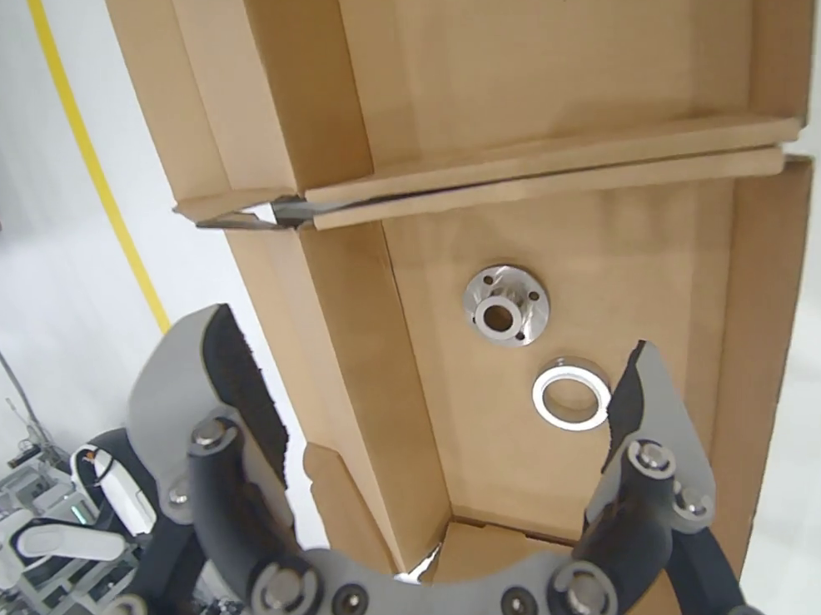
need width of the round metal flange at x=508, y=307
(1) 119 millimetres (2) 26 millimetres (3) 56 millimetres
(3) 56 millimetres
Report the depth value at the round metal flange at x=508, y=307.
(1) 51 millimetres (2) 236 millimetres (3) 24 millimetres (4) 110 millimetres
(2) 236 millimetres
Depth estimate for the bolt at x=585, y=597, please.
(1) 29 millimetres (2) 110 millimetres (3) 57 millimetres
(3) 57 millimetres
